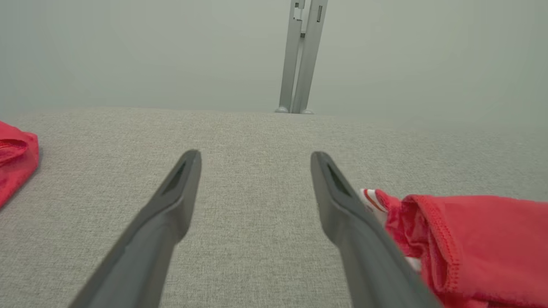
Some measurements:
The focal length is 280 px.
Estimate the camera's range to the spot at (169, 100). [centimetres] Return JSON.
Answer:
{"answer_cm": 71.6}
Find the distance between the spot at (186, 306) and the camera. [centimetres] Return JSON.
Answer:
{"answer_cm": 17.8}
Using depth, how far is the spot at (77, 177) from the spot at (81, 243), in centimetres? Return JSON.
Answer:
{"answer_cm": 8.9}
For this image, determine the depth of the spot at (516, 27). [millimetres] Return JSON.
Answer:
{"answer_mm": 699}
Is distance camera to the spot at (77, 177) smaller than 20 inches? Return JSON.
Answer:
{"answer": true}
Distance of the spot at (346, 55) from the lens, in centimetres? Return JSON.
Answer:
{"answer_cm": 69.5}
